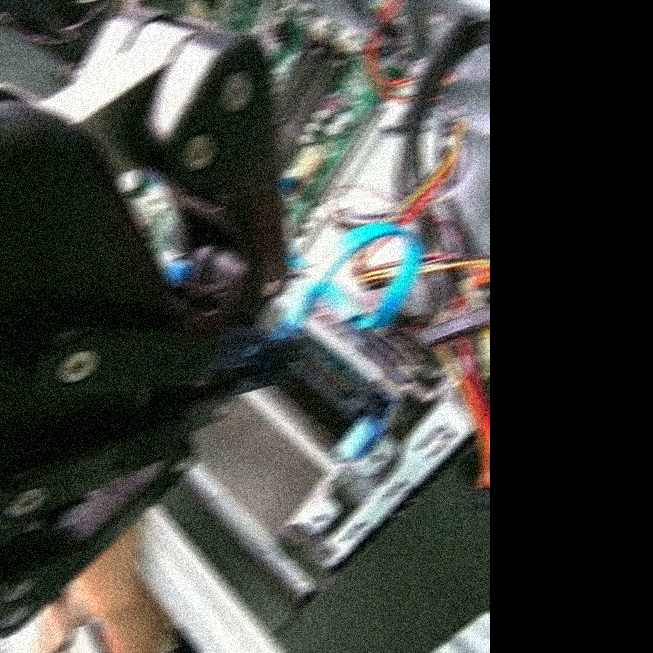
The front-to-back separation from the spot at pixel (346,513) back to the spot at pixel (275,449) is 10.3 centimetres.
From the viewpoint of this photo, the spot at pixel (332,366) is 16.3 centimetres away.
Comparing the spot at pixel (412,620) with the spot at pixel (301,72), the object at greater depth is the spot at pixel (301,72).
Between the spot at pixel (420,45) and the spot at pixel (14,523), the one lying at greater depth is the spot at pixel (420,45).
